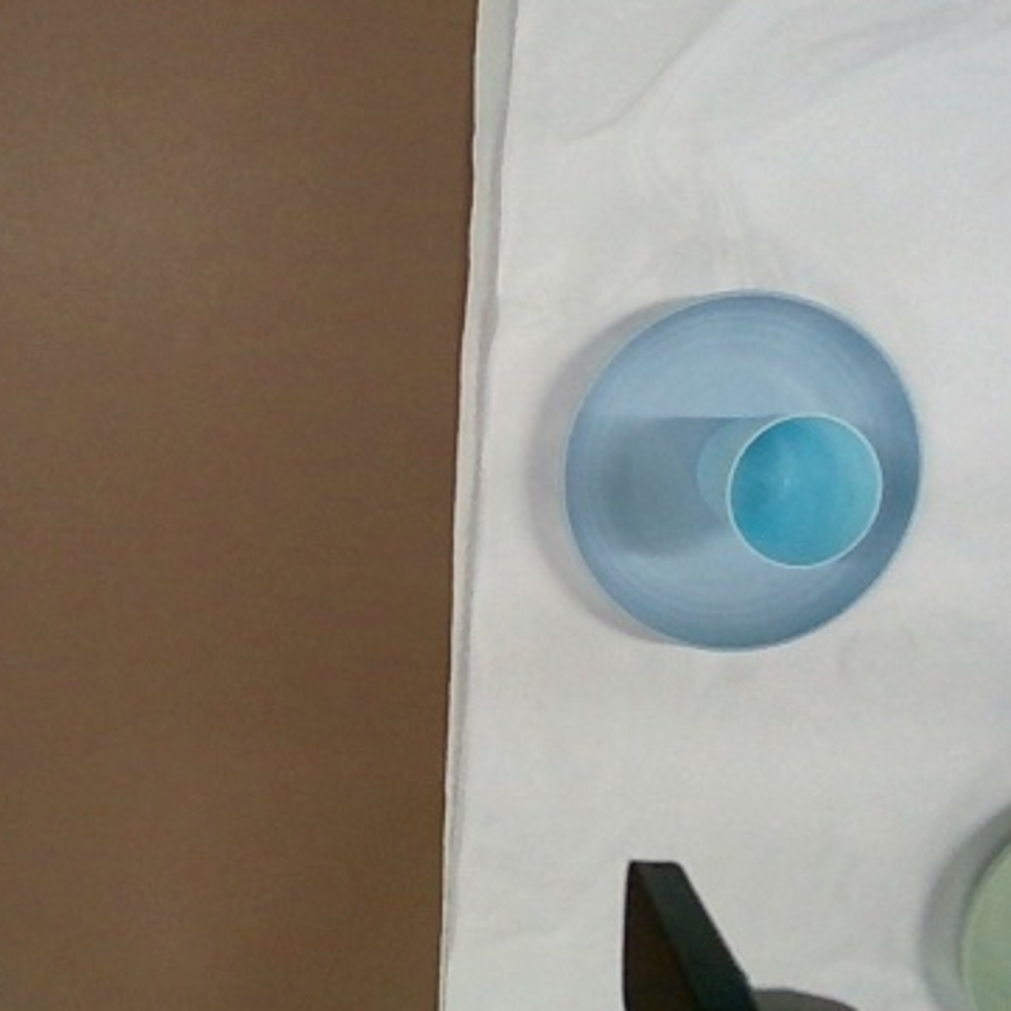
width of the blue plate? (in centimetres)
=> 20
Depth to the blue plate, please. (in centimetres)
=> 60
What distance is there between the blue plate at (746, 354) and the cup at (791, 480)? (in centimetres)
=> 7
